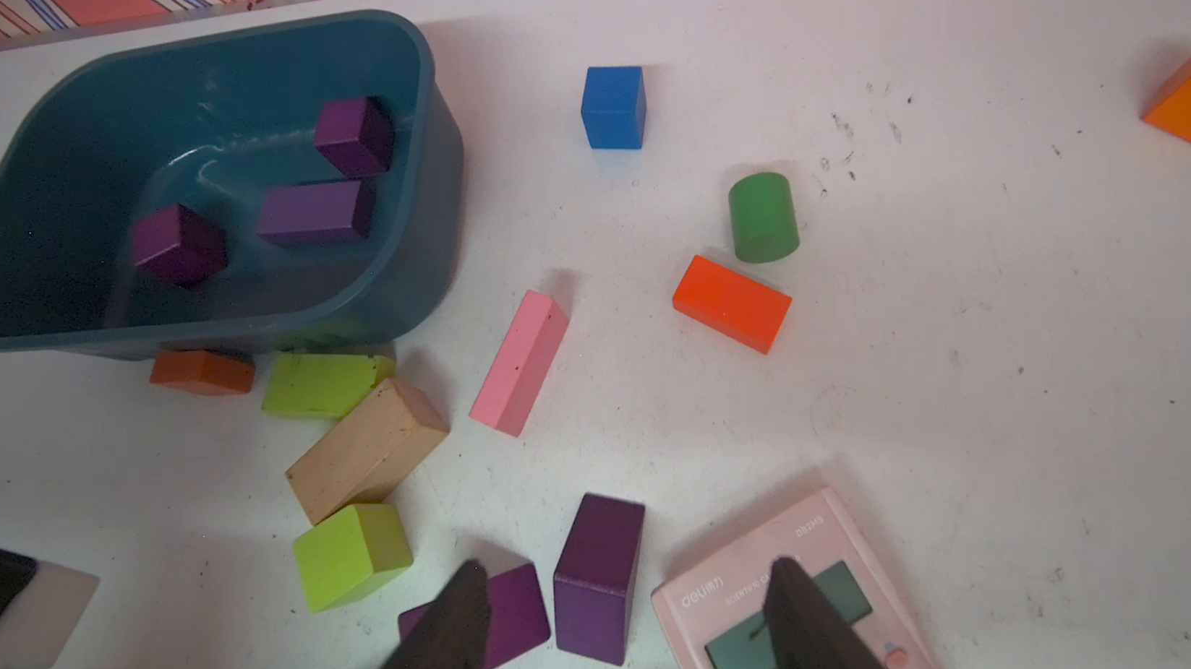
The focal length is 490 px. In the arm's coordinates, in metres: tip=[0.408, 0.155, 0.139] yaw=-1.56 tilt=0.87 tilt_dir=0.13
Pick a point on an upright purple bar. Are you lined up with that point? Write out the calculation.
Upright purple bar: pixel (599, 577)
Where the gripper would land if lowered vertically: (668, 558)
Error right in the image ≈ -0.025 m
Error up in the image ≈ -0.006 m
Image right, in the arm's axes = (cos(yaw), sin(yaw)) = (cos(-1.56), sin(-1.56)) = (0.011, -1.000)
Image up, in the arm's axes = (-sin(yaw), cos(yaw)) = (1.000, 0.011)
Move = error right × image right + error up × image up = -0.025 × (0.011, -1.000) + (-0.006) × (1.000, 0.011) = (-0.006, 0.025) m
Target = tip + move = (0.408, 0.155) + (-0.006, 0.025) = (0.402, 0.180) m
Length of the move = √((-0.006)² + 0.025²) = 0.026 m
Lined up (within 0.02 m)? 0.026 ≥ 0.02, so no
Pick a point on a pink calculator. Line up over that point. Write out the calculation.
Pink calculator: pixel (840, 531)
Where the gripper would land if lowered vertically: (668, 558)
Error right in the image ≈ 0.068 m
Error up in the image ≈ 0.010 m
Image right, in the arm's axes = (cos(yaw), sin(yaw)) = (cos(-1.56), sin(-1.56)) = (0.011, -1.000)
Image up, in the arm's axes = (-sin(yaw), cos(yaw)) = (1.000, 0.011)
Move = error right × image right + error up × image up = 0.068 × (0.011, -1.000) + 0.010 × (1.000, 0.011) = (0.011, -0.068) m
Target = tip + move = (0.408, 0.155) + (0.011, -0.068) = (0.419, 0.087) m
Length of the move = √(0.011² + (-0.068)²) = 0.069 m
Lined up before the move (within 0.02 m)? 0.069 ≥ 0.02, so no
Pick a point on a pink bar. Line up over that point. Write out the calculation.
Pink bar: pixel (521, 362)
Where the gripper would land if lowered vertically: (668, 558)
Error right in the image ≈ -0.062 m
Error up in the image ≈ 0.076 m
Image right, in the arm's axes = (cos(yaw), sin(yaw)) = (cos(-1.56), sin(-1.56)) = (0.011, -1.000)
Image up, in the arm's axes = (-sin(yaw), cos(yaw)) = (1.000, 0.011)
Move = error right × image right + error up × image up = -0.062 × (0.011, -1.000) + 0.076 × (1.000, 0.011) = (0.075, 0.063) m
Target = tip + move = (0.408, 0.155) + (0.075, 0.063) = (0.483, 0.218) m
Length of the move = √(0.075² + 0.063²) = 0.098 m
Lined up before the move (within 0.02 m)? 0.098 ≥ 0.02, so no
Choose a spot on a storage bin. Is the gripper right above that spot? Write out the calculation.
Storage bin: pixel (420, 238)
Where the gripper would land if lowered vertically: (668, 558)
Error right in the image ≈ -0.109 m
Error up in the image ≈ 0.127 m
Image right, in the arm's axes = (cos(yaw), sin(yaw)) = (cos(-1.56), sin(-1.56)) = (0.011, -1.000)
Image up, in the arm's axes = (-sin(yaw), cos(yaw)) = (1.000, 0.011)
Move = error right × image right + error up × image up = -0.109 × (0.011, -1.000) + 0.127 × (1.000, 0.011) = (0.126, 0.110) m
Target = tip + move = (0.408, 0.155) + (0.126, 0.110) = (0.534, 0.265) m
Length of the move = √(0.126² + 0.110²) = 0.167 m
Lined up (within 0.02 m)? 0.167 ≥ 0.02, so no
